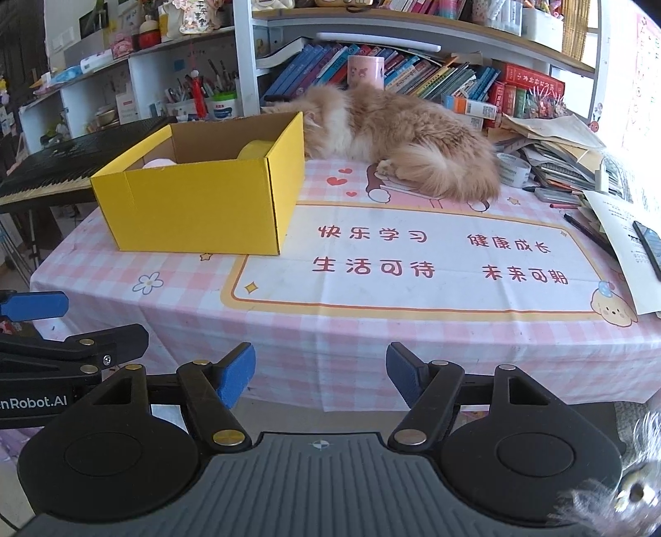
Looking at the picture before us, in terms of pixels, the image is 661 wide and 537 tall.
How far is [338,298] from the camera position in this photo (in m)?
0.300

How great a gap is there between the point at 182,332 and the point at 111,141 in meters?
0.754

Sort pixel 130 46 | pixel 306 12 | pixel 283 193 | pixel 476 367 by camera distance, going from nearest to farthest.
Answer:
pixel 476 367
pixel 283 193
pixel 306 12
pixel 130 46

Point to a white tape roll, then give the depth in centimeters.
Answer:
(512,169), 48.7 centimeters

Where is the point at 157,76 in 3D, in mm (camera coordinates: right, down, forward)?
(-557, -682, 788)

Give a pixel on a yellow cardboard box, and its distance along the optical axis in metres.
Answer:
(198, 206), 0.308 metres

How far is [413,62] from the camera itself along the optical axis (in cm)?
62.3

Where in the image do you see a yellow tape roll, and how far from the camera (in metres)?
(254, 149), 0.406 metres

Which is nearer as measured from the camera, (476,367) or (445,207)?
(476,367)

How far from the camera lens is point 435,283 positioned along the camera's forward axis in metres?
0.312

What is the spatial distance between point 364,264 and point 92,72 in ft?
3.648

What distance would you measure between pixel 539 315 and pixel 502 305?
0.048 meters

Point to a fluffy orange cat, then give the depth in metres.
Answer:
[396,140], 0.497 metres

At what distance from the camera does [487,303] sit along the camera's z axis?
0.289 m

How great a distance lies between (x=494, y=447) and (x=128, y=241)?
0.429 m

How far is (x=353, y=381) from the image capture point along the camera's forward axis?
1.027 feet

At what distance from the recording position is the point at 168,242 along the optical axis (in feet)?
1.141

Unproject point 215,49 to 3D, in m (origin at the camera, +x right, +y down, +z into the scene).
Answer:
(-0.360, -0.772, 0.806)

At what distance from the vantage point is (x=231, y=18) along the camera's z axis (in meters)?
0.604

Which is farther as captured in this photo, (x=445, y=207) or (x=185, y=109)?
(x=185, y=109)

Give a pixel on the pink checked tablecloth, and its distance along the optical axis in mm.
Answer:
(313, 330), 274 mm

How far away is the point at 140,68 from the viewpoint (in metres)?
0.691

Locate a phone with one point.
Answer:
[649, 244]
